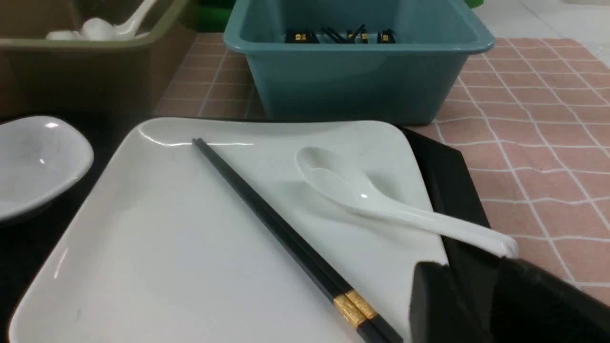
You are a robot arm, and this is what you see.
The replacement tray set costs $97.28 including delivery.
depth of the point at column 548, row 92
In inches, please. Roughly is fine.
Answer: 20
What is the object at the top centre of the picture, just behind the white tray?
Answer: It is an open teal bin.
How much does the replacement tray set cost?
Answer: The replacement tray set costs $97.28.
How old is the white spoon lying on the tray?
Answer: Can't tell from the photo.
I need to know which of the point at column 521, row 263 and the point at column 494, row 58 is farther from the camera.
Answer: point at column 494, row 58
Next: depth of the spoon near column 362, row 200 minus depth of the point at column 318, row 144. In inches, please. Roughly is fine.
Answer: -2
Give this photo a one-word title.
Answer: Tableware
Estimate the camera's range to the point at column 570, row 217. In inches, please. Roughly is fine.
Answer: 13
